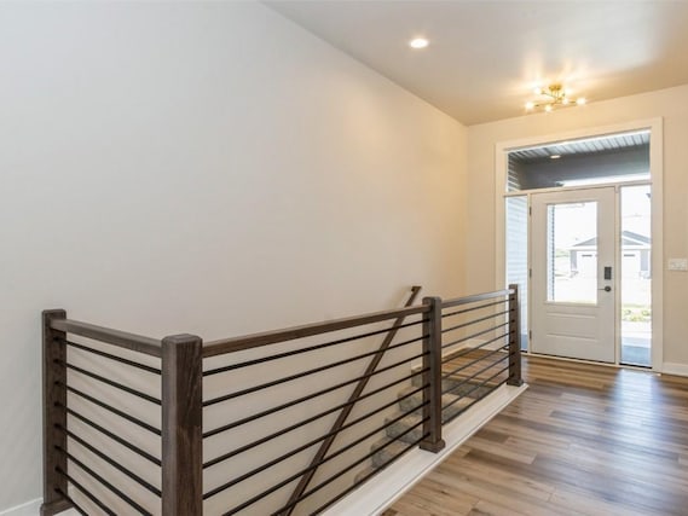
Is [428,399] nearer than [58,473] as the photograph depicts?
No

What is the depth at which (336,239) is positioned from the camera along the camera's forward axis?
3.66 metres

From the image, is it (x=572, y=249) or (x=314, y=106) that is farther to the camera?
(x=572, y=249)

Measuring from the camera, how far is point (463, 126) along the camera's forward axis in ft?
19.1

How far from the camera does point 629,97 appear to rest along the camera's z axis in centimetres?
473

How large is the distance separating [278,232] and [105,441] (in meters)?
1.61

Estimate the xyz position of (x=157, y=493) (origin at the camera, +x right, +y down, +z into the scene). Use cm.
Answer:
(-58, 73, 138)

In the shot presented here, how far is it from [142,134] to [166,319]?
1012 mm

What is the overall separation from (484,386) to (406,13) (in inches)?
124

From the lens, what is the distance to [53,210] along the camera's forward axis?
6.72 feet

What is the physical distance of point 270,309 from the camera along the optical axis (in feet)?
10.0

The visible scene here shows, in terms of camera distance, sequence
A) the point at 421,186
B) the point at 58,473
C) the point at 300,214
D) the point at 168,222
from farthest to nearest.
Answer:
the point at 421,186 → the point at 300,214 → the point at 168,222 → the point at 58,473

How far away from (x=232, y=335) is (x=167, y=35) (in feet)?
5.90

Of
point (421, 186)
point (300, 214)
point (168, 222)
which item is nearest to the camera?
point (168, 222)

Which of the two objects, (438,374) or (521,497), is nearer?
(521,497)

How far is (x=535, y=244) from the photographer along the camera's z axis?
5.48 m

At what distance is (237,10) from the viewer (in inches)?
114

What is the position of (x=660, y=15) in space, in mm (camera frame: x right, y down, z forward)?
(2260, -1734, 3169)

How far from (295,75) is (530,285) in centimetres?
385

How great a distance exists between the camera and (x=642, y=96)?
15.3ft

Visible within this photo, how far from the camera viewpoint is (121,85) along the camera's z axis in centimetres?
230

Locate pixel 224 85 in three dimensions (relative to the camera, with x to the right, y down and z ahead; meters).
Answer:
(-0.76, -1.09, 2.80)

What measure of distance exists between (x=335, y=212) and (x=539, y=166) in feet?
10.7
